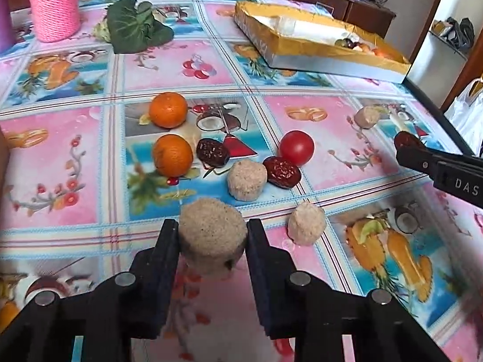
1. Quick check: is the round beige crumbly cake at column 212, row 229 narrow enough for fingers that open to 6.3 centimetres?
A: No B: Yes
B: Yes
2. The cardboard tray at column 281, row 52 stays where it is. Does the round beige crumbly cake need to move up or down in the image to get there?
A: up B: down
A: up
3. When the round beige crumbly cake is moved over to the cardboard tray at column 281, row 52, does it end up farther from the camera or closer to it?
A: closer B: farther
B: farther
